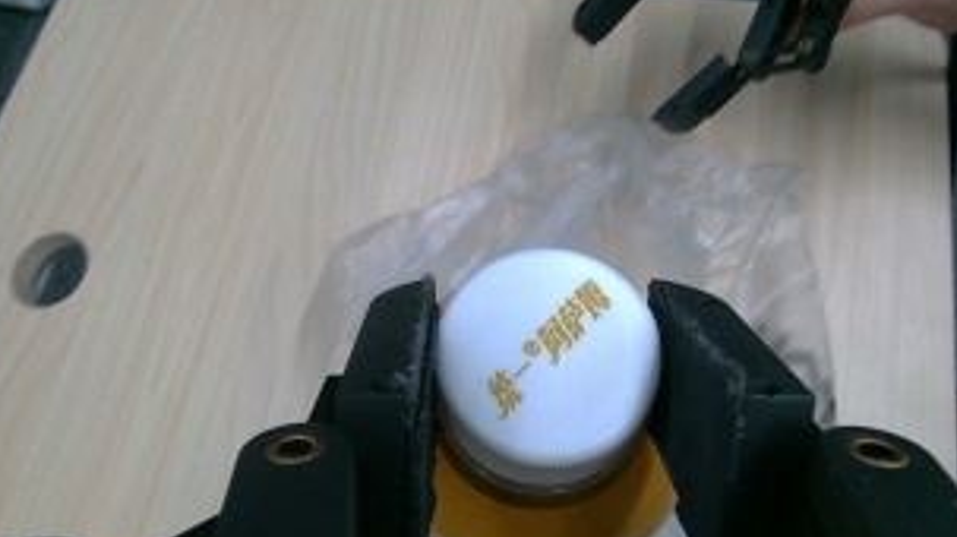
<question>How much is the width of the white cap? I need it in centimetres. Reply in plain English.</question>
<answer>About 2.9 cm, judging by the image.</answer>
